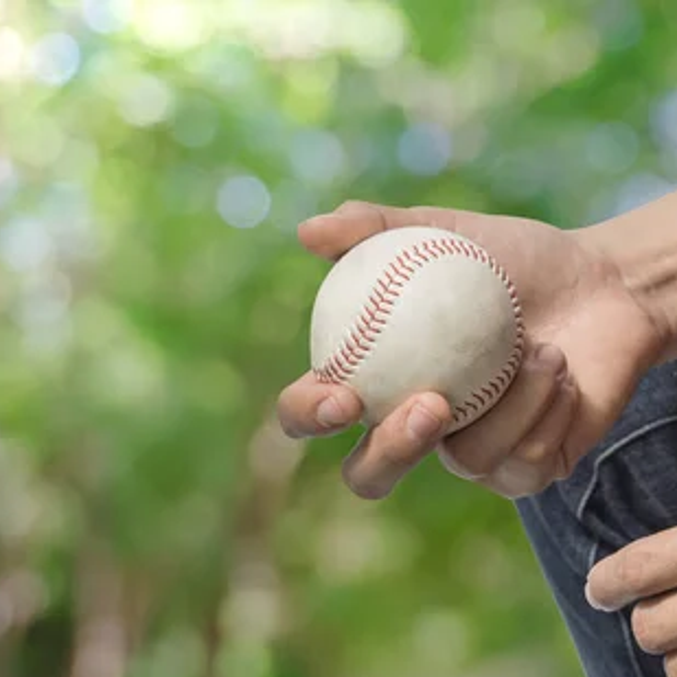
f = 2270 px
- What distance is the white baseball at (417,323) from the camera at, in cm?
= 80.1
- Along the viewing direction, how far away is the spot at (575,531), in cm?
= 84.5
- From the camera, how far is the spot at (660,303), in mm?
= 839
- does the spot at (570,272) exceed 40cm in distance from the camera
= yes
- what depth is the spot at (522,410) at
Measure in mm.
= 796
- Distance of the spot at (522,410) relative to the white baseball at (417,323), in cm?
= 4.9
